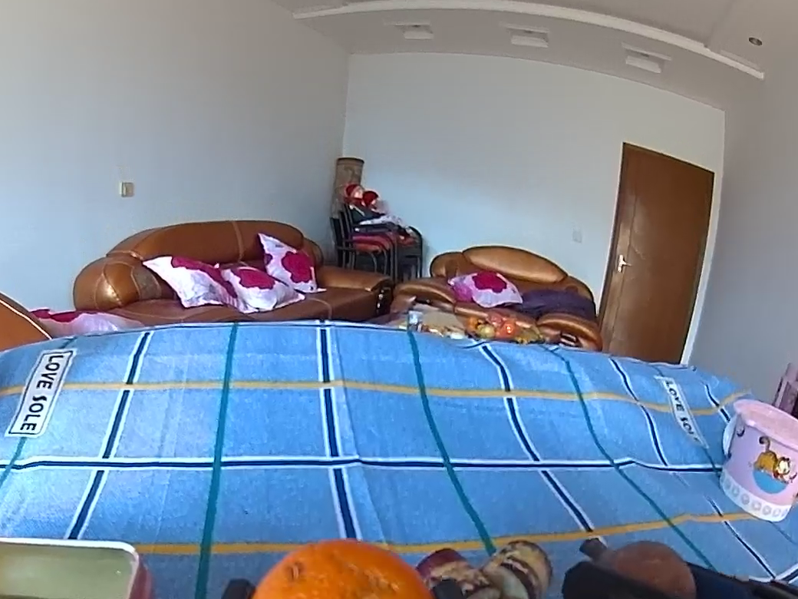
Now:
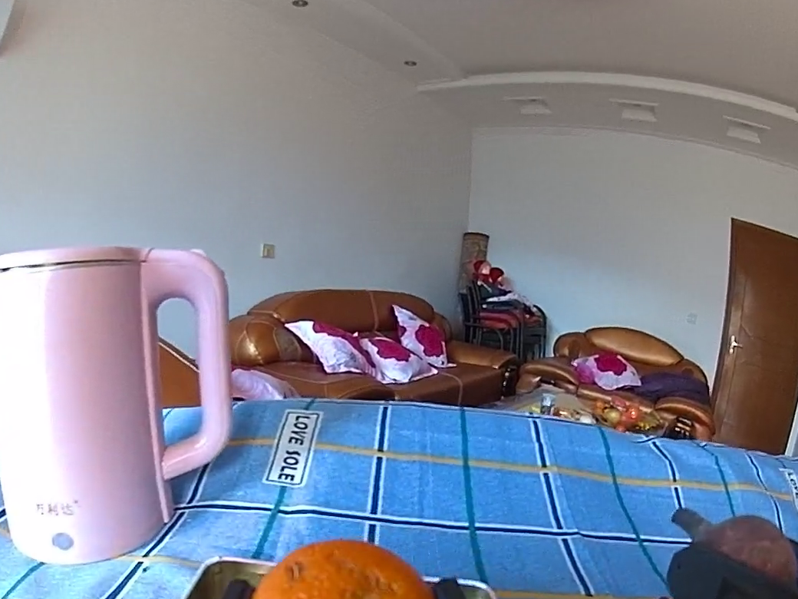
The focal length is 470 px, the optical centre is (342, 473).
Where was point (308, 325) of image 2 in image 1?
[166, 260]
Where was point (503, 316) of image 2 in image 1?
[377, 238]
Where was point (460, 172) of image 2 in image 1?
[334, 98]
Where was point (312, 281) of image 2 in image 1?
[172, 216]
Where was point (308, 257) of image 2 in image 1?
[169, 192]
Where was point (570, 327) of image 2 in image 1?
[448, 247]
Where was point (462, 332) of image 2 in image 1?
[334, 256]
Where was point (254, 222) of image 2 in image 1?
[112, 161]
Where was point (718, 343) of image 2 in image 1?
[605, 261]
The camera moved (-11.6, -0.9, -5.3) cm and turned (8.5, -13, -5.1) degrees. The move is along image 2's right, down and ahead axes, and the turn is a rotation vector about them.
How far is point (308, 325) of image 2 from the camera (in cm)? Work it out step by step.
Match in image 1: (166, 260)
Lens distortion: too large to triangulate
Depth: about 241.2 cm
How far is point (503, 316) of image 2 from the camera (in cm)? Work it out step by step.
Match in image 1: (377, 238)
Lens distortion: too large to triangulate
Depth: about 367.6 cm
